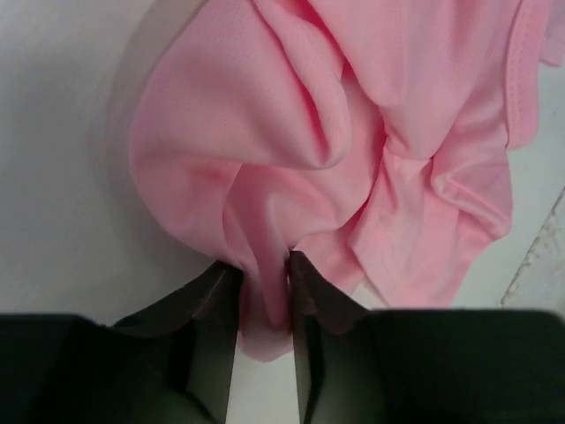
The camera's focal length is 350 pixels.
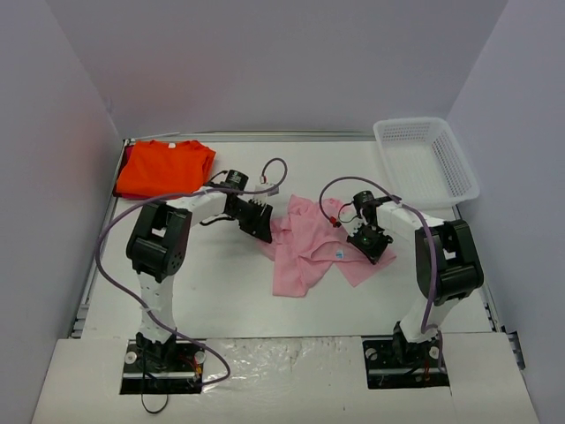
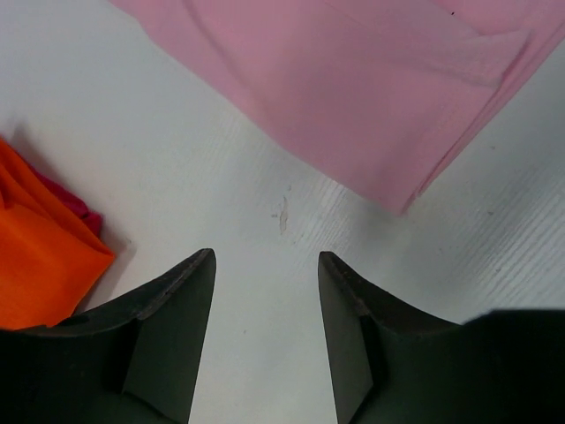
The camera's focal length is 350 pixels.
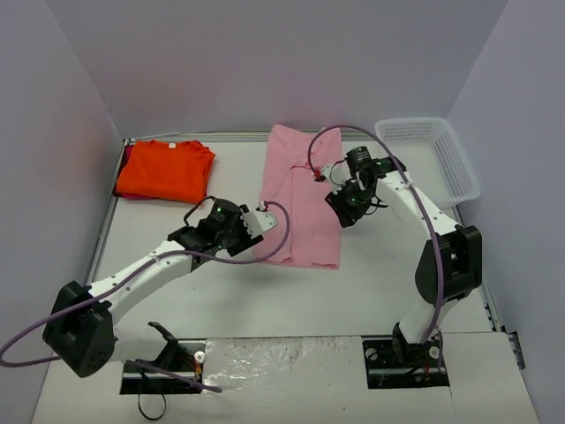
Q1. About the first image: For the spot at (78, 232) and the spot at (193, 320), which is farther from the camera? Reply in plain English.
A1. Looks like the spot at (78, 232).

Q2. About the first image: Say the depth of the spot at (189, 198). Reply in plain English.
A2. Looks like 114 millimeters.

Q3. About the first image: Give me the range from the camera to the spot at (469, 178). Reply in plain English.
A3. Depth: 195 millimeters.

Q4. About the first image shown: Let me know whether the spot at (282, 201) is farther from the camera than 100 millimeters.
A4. yep

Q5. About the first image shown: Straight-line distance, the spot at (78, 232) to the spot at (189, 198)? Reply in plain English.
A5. It comes to 39 millimeters.

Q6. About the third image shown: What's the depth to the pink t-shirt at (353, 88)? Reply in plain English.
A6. The depth is 232 millimeters.

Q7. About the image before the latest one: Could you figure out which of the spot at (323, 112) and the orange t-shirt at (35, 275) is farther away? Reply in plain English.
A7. My answer is the orange t-shirt at (35, 275).

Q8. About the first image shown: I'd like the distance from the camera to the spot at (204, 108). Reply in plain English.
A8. The camera is 101 millimeters from the spot at (204, 108).

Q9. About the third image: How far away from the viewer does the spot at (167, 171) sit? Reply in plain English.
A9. About 309 millimeters from the camera.

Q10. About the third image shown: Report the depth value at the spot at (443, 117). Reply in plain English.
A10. Roughly 213 millimeters.

